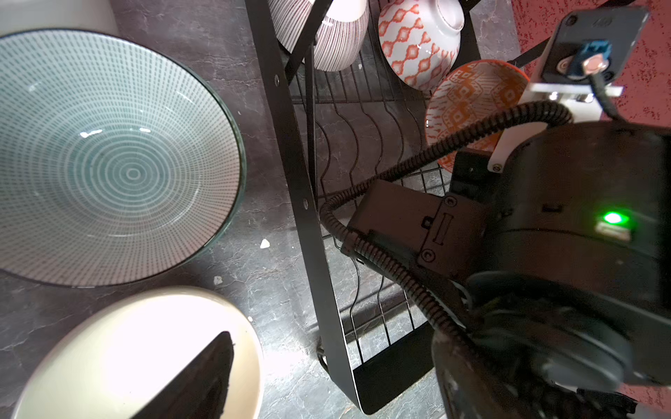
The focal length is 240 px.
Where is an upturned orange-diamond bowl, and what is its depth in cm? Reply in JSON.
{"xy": [417, 43], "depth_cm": 26.0}
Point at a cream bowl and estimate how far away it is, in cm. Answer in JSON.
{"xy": [126, 355], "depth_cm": 17.3}
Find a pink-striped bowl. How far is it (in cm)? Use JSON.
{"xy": [337, 39], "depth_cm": 23.7}
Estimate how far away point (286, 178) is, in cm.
22.9
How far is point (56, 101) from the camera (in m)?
0.12
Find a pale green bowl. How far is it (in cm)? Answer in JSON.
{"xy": [109, 156], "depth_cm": 14.4}
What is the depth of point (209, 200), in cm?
15.4
